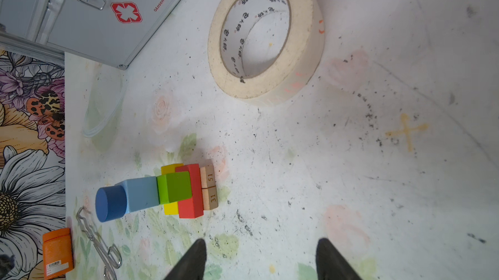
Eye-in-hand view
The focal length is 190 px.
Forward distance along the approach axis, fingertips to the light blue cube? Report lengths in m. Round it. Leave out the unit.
0.09
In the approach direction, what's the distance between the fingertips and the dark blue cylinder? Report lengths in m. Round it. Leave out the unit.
0.07
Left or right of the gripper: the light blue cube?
left
